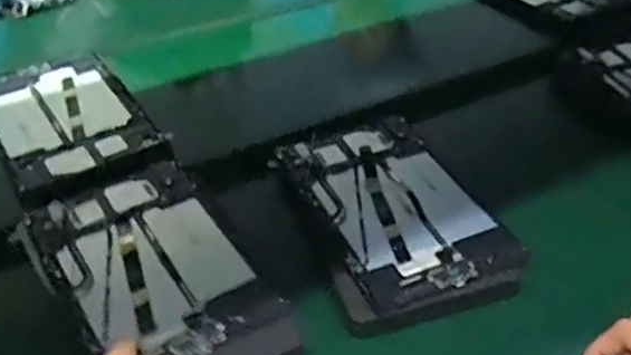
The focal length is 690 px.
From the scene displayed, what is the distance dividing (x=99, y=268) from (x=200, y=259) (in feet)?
0.273

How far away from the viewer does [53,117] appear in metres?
0.773

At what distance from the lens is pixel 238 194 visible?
0.664 meters

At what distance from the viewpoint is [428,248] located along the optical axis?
596 mm

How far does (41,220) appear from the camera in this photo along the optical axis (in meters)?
0.640

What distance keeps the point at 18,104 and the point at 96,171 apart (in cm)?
17.1

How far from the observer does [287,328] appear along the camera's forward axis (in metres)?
0.536

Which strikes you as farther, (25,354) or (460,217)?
(460,217)

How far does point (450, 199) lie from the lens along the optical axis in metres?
0.648

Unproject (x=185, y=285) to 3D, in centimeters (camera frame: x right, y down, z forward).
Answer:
(-10.6, 8.9, 57.2)

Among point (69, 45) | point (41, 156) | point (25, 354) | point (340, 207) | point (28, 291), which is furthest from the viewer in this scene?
point (69, 45)

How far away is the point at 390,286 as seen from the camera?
56.5 cm

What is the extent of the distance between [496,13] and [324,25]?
40.2 cm

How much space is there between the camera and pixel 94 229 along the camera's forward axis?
2.050 feet

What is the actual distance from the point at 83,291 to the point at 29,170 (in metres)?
0.184

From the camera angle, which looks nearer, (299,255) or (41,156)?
(299,255)

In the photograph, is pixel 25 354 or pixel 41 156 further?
pixel 41 156

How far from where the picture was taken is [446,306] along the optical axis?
0.555 m

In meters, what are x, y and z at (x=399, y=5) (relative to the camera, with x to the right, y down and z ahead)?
(0.152, -0.312, 1.259)

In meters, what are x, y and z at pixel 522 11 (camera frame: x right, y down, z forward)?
(0.299, -0.240, 1.001)

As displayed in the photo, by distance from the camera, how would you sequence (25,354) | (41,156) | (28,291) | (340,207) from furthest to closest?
(41,156), (340,207), (28,291), (25,354)

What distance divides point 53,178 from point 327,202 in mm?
269

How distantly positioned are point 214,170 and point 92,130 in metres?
0.163
